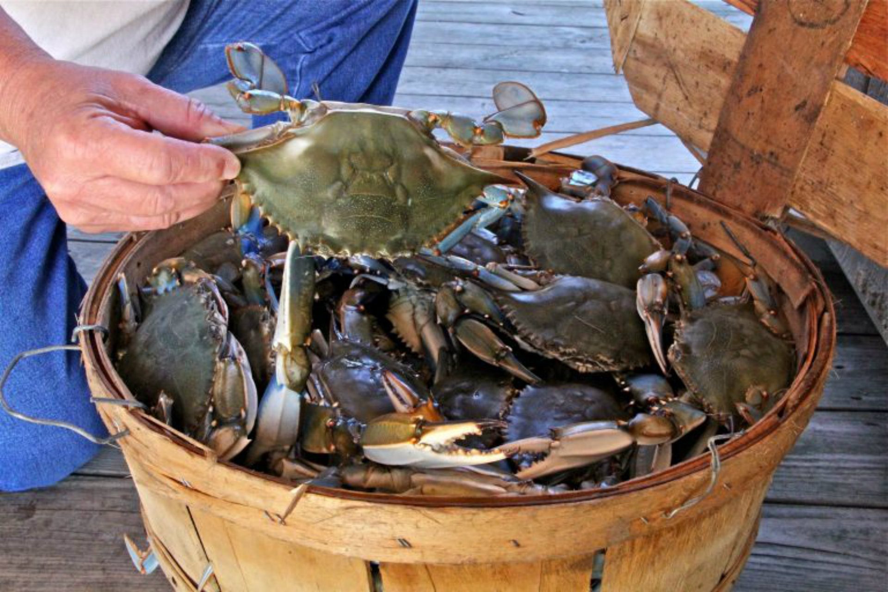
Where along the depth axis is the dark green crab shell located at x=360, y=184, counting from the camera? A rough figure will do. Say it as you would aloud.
seventy-one centimetres

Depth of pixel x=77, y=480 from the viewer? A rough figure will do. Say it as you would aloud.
one hundred one centimetres

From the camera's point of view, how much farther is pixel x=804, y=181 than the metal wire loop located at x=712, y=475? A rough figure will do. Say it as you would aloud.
twenty-four centimetres

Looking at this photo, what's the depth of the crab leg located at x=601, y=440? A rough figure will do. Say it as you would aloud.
seventy-three centimetres

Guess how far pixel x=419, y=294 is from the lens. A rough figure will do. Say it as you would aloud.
eighty-six centimetres

